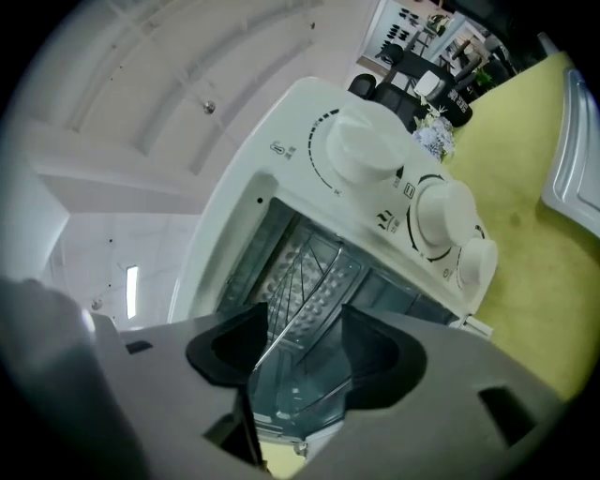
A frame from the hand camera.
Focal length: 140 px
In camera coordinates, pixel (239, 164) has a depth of 6.3 centimetres.
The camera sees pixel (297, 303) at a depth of 33.5 centimetres.
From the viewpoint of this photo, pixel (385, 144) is 5.4 centimetres away.
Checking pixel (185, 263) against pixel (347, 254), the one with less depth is pixel (185, 263).
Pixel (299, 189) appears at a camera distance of 6.6 centimetres.
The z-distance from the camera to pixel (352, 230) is 7.1 centimetres.
